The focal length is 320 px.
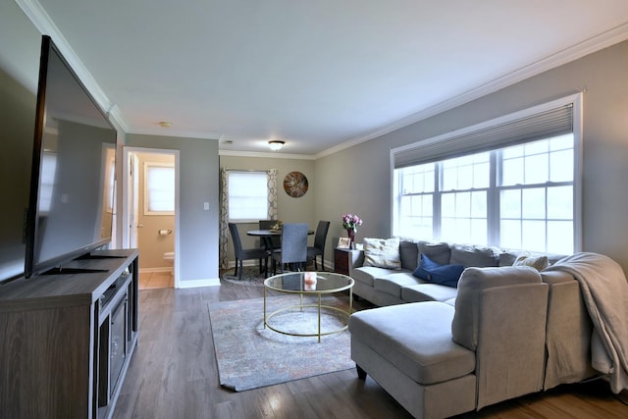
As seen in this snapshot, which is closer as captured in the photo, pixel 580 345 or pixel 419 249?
pixel 580 345

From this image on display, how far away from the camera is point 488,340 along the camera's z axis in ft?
5.85

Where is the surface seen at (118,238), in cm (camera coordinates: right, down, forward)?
(-276, 41, 453)

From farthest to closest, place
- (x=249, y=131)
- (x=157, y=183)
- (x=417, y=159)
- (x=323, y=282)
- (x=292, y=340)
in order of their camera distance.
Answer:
(x=157, y=183), (x=249, y=131), (x=417, y=159), (x=323, y=282), (x=292, y=340)

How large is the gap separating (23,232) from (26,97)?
2.48 feet

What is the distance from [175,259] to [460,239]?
4044 mm

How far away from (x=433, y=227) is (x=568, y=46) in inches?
87.1

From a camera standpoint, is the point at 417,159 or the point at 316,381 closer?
the point at 316,381

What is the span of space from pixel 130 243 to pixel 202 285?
1.25 m

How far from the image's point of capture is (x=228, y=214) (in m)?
6.67

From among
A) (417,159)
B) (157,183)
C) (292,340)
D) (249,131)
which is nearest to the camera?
(292,340)

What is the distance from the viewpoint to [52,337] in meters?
1.32

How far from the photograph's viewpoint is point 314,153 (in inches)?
279

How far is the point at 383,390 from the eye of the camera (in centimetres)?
217

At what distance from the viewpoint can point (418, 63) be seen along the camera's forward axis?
8.79 ft

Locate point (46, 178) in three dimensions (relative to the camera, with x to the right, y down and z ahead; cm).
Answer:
(-119, -14, 143)

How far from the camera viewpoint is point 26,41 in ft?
6.04

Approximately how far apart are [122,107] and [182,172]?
1.34 m

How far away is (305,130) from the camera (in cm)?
496

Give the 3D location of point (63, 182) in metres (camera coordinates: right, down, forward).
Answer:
(-1.27, -0.14, 1.63)

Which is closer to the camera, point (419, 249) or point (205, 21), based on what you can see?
point (205, 21)

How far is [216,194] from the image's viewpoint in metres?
5.18

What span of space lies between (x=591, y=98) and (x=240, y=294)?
14.0 feet
